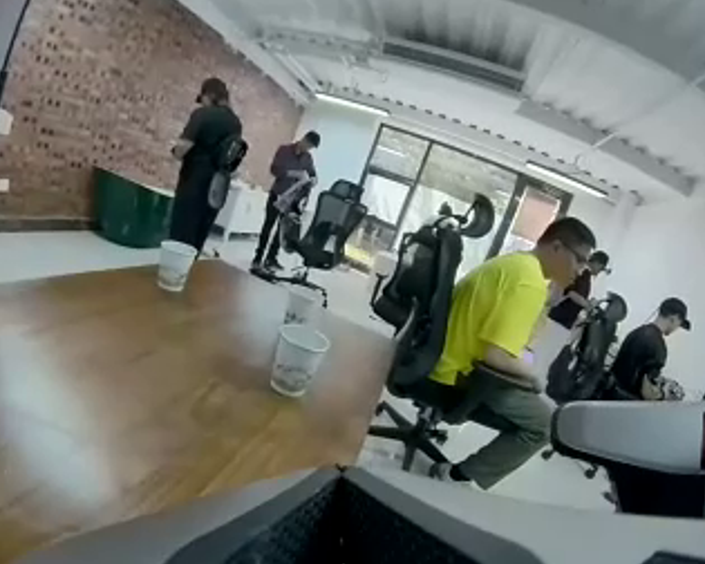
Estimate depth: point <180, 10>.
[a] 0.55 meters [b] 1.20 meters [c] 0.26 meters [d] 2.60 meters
d
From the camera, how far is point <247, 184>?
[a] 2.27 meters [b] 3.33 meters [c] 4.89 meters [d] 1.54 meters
c
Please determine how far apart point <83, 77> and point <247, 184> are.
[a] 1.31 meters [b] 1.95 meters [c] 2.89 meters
c
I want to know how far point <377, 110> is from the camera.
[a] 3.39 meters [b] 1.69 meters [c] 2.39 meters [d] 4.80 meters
d
